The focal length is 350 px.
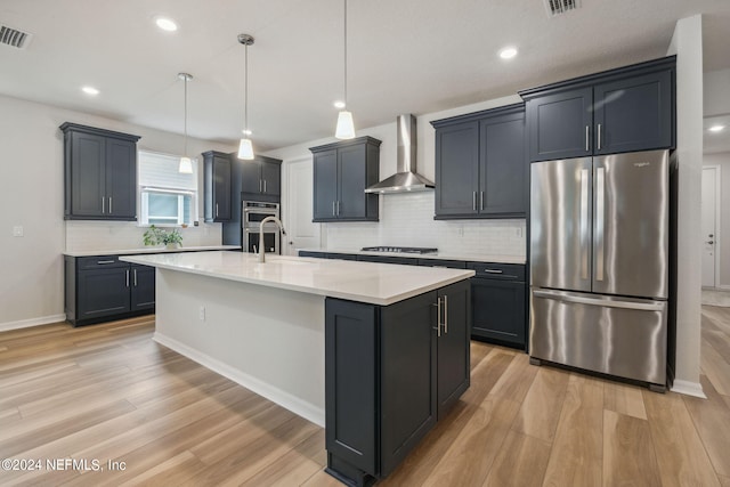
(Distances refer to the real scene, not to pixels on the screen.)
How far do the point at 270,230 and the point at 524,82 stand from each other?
4.46m

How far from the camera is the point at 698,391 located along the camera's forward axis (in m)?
2.50

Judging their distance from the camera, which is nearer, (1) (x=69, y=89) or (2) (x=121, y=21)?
(2) (x=121, y=21)

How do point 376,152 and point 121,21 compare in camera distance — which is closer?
point 121,21

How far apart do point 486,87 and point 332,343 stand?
11.0 feet

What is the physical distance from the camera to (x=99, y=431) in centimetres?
205

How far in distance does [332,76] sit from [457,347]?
112 inches

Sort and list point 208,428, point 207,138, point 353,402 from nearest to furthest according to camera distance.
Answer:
1. point 353,402
2. point 208,428
3. point 207,138

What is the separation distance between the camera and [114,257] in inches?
175

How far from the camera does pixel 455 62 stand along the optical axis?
3.21 metres

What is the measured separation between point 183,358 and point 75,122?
3681 millimetres

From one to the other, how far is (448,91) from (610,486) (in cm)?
365

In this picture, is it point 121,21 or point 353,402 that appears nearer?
point 353,402

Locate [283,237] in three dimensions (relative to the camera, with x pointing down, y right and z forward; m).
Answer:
(-0.11, -1.56, 6.61)

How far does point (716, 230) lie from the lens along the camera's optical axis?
6168mm

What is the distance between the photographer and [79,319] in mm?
4188

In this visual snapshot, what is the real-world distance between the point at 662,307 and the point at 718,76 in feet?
8.07

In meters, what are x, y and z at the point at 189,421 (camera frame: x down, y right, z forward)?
(1.11, -1.10, 2.17)

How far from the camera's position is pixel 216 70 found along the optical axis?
3.36 metres

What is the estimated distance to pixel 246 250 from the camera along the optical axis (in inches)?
236

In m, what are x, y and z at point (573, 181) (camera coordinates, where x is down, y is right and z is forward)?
(-0.51, 1.74, 2.89)

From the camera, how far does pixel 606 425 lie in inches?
83.4

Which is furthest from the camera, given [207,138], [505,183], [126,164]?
[207,138]
